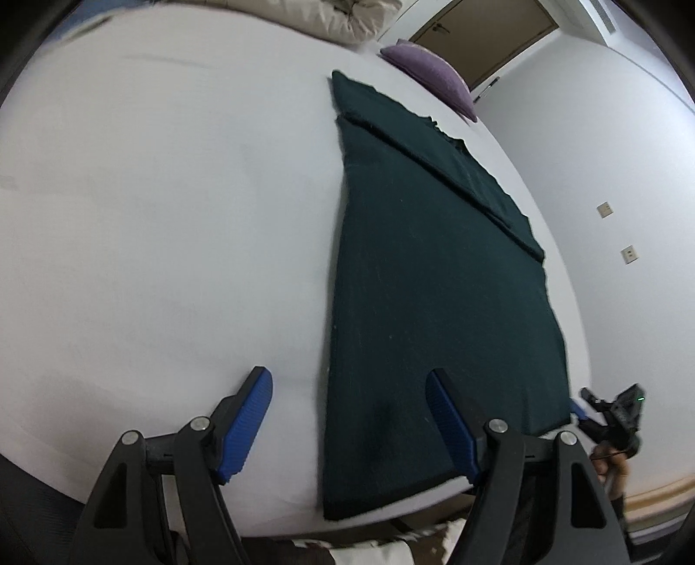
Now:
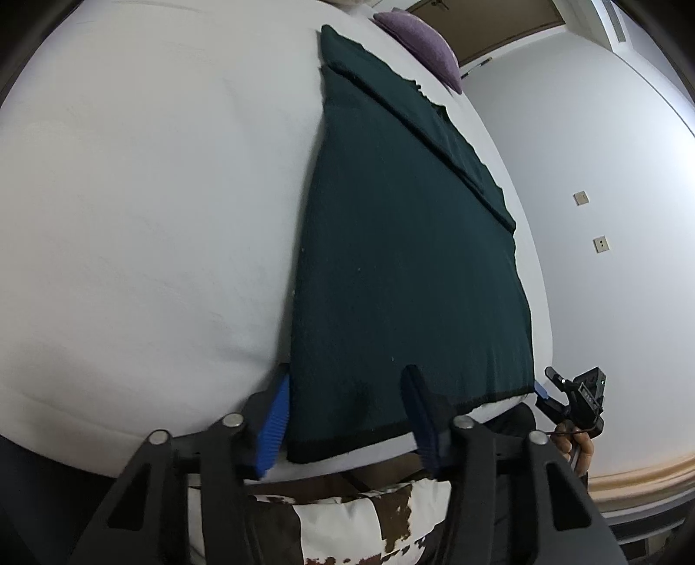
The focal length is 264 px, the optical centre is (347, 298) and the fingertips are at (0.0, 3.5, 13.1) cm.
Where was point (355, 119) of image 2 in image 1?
[376, 175]
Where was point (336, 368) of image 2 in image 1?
[369, 432]
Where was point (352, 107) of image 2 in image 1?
[372, 162]
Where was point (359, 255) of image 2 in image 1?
[390, 319]
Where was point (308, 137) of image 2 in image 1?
[331, 201]
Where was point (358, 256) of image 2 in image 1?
[389, 319]
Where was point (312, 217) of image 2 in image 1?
[341, 288]
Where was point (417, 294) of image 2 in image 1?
[449, 346]
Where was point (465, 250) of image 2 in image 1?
[495, 291]
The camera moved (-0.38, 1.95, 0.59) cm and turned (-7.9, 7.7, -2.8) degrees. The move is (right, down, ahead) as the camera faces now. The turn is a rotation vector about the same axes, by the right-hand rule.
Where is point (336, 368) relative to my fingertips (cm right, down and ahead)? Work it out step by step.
In image 1: (369, 432)
Lens distortion: too large to triangulate
Depth by eye ≈ 12.4 cm
Right of the camera = (x − centre x) × depth / focal length = (336 − 347) × 12.4 / 264 = -0.5 cm
Down from the camera = (y − centre y) × depth / focal length = (368 − 298) × 12.4 / 264 = 3.3 cm
Offset = (right, down, depth) − fingertips = (-0.5, 3.3, 12.4) − (0.0, 3.5, 13.1) = (-0.5, -0.2, -0.7) cm
Between the fingers? yes
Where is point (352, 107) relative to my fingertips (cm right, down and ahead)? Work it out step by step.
In image 1: (372, 162)
Lens distortion: too large to triangulate
Depth by eye ≈ 20.2 cm
Right of the camera ≈ 0.4 cm
Down from the camera ≈ -18.0 cm
Offset = (right, down, depth) − fingertips = (0.4, -18.0, 20.2) − (0.0, 3.5, 13.1) = (0.4, -21.5, 7.1) cm
Between the fingers? no
